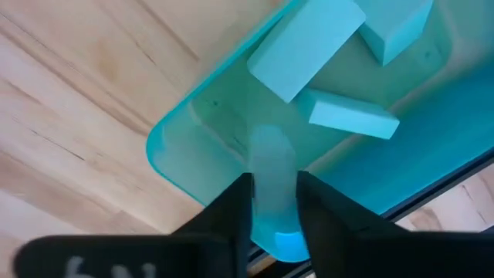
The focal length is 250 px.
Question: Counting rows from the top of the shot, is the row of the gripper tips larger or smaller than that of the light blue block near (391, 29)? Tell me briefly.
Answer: The row number is larger for the gripper tips.

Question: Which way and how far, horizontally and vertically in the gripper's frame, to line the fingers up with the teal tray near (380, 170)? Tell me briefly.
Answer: It's 8.4 cm to the right and 2.8 cm down.

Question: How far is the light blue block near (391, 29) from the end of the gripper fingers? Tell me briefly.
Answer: The gap is 11.1 cm.

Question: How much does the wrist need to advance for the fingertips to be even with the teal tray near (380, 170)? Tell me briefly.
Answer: 6.6 cm along the approach axis.

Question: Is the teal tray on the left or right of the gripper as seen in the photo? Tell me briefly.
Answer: Pretty sure it's right.

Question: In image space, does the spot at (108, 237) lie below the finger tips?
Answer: Yes.

